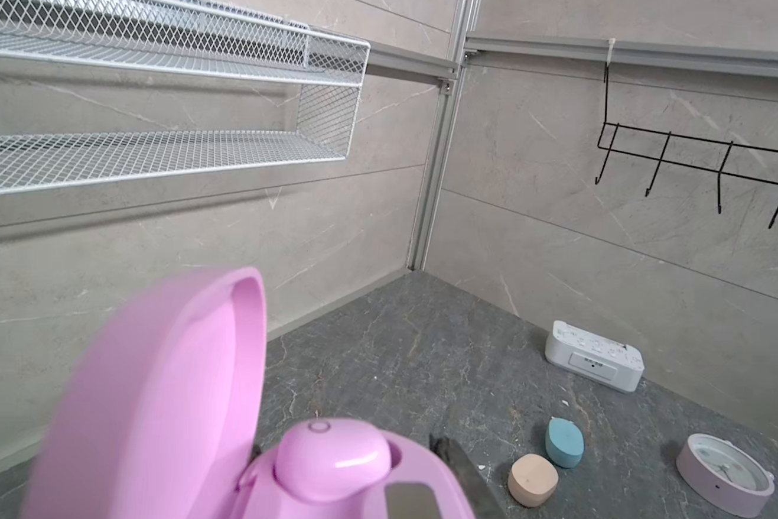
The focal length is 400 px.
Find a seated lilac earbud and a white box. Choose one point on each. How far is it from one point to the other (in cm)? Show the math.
Seated lilac earbud: at (332, 454), depth ~ 7.0 cm
White box: at (608, 361), depth ~ 64.0 cm
Offset in the image plane ~ 43.8 cm
Depth offset = 64.0 - 7.0 = 57.0 cm
Total distance = sqrt(offset in the image plane**2 + depth offset**2) = sqrt(43.8**2 + 57.0**2) = 71.9 cm
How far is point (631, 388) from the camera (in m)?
0.636
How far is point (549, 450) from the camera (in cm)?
49.6
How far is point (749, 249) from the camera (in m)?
0.618
